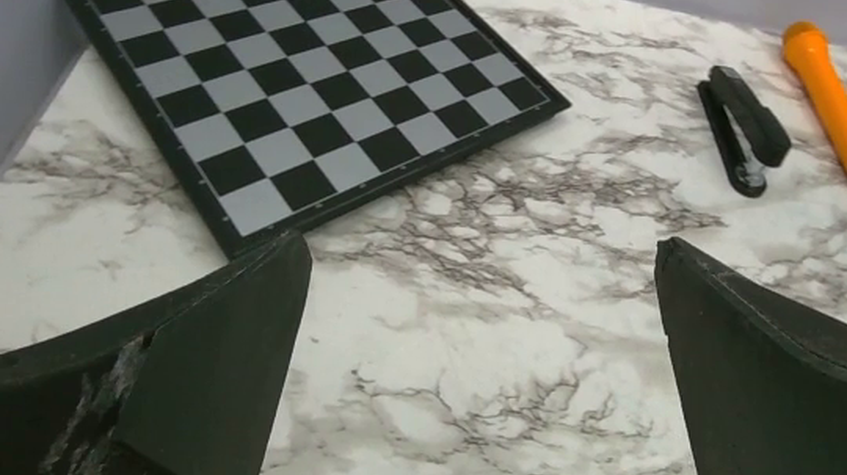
The estimate for the length of the stapler at (730, 102) is 12.2 centimeters.
Comparing the orange marker and the chessboard, the smaller distance from the camera belongs to the chessboard.
The estimated depth of the stapler at (730, 102) from the camera is 59.6 centimeters.
